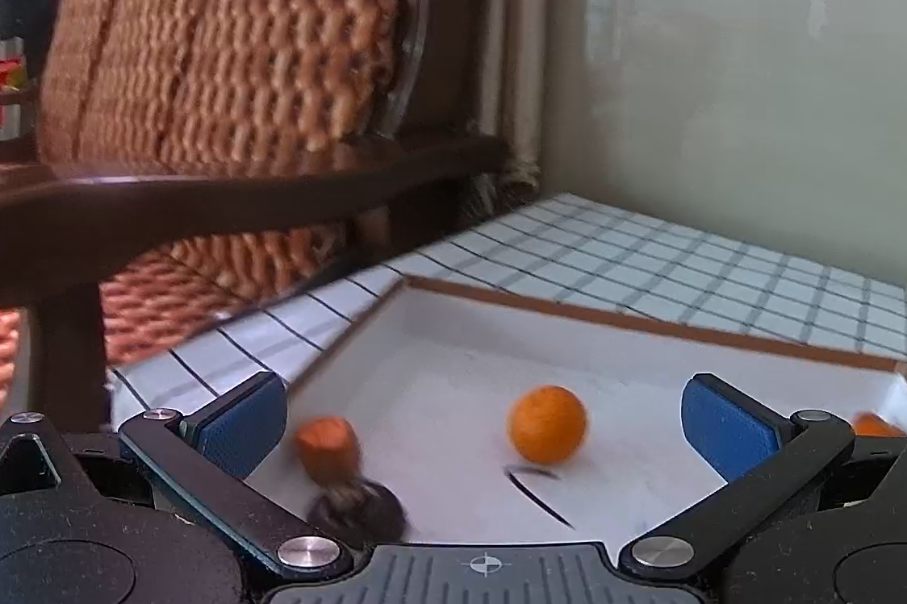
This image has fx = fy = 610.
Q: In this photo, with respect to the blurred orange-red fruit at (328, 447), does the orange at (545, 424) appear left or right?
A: right
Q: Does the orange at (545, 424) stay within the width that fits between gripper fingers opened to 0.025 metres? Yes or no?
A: No.
